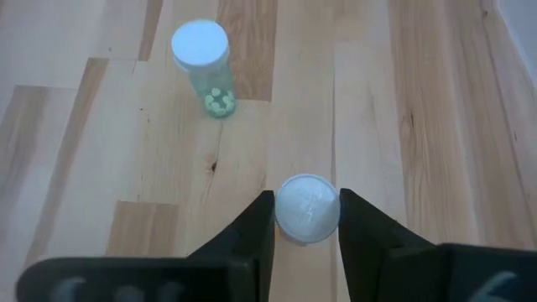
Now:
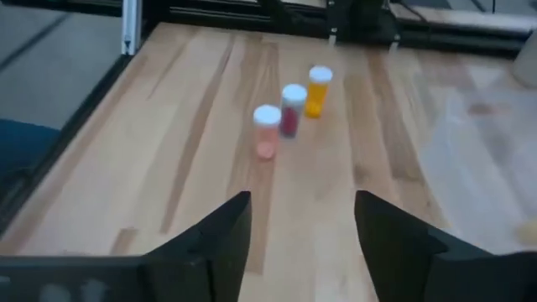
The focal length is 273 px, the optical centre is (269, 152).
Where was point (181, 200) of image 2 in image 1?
[160, 23]
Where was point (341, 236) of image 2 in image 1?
[368, 55]
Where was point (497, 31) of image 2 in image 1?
out of view
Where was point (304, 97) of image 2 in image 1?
out of view
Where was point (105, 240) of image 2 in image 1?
[71, 73]
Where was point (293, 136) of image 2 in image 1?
out of view
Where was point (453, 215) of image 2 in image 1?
[518, 25]
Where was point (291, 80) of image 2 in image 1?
out of view
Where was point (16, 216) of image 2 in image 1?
out of view
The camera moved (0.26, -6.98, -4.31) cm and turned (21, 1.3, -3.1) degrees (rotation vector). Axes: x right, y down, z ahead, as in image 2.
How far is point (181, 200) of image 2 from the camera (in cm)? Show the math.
Match in image 1: (160, 23)
Lens distortion: small
With the camera's turn undone = (160, 23) rotated by (-21, -1.3, 3.1) degrees = (168, 126)
Parallax in y = 126 - 200 = -74 px
Pixels from centre = 126 - 152 = -26 px
Depth = (focal length × move down - pixels from centre × move ahead) / parallax = (273 × (-6.98) - (-26) × (-4.31)) / (-74) = (-1905.54 - 112.06) / (-74) = -2017.6 / (-74) = 27.3 cm
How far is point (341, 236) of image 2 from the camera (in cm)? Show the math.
Match in image 1: (368, 55)
Lens distortion: small
With the camera's turn undone = (368, 55) rotated by (-21, -1.3, 3.1) degrees = (358, 164)
Parallax in y = 164 - 236 = -72 px
Pixels from centre = 164 - 152 = 12 px
Depth = (focal length × move down - pixels from centre × move ahead) / parallax = (273 × (-6.98) - 12 × (-4.31)) / (-72) = (-1905.54 - (-51.72)) / (-72) = -1853.82 / (-72) = 25.7 cm
